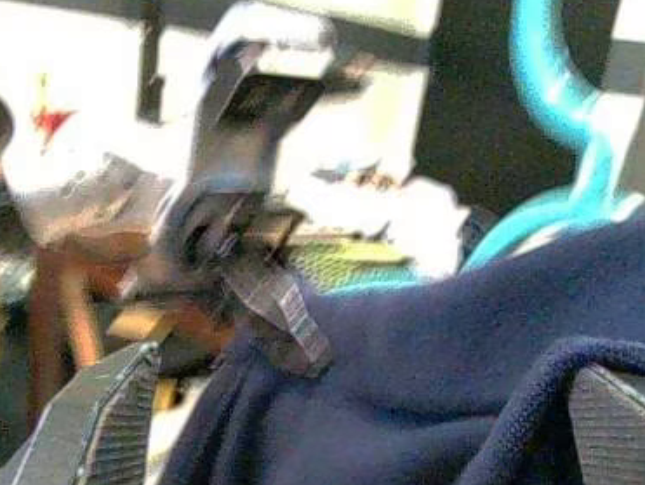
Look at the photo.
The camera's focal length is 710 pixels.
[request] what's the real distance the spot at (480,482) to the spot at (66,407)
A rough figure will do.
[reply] approximately 6 centimeters
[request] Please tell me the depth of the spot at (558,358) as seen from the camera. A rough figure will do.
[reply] approximately 10 centimeters
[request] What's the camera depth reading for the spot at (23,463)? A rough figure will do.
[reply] approximately 8 centimeters
